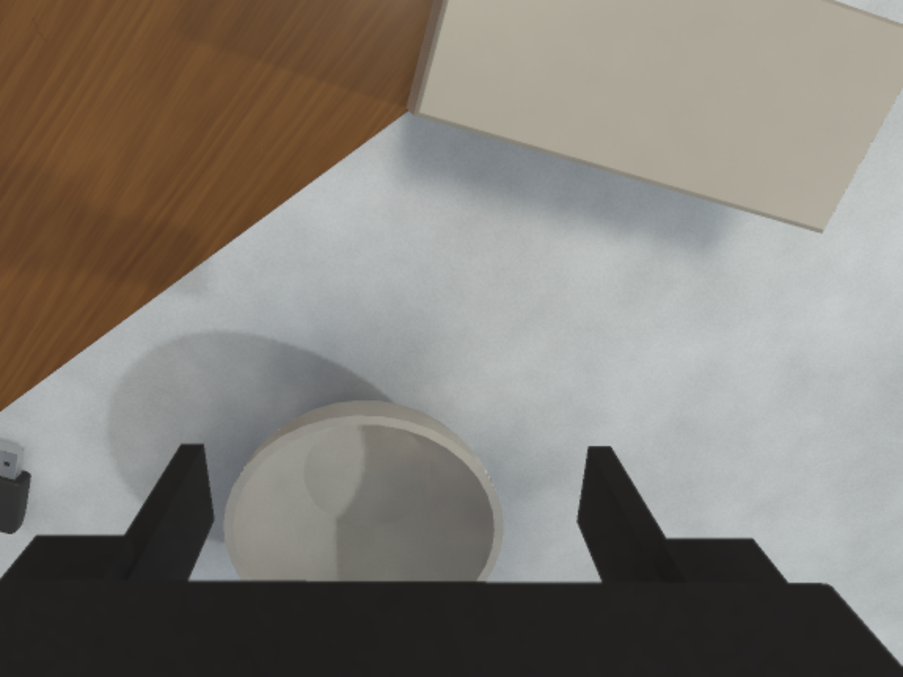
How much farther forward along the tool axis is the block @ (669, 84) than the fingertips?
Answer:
Around 1.2 in to go.
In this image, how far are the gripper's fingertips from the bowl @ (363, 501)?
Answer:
Looks like 4.0 in.
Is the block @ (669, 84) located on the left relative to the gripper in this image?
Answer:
no
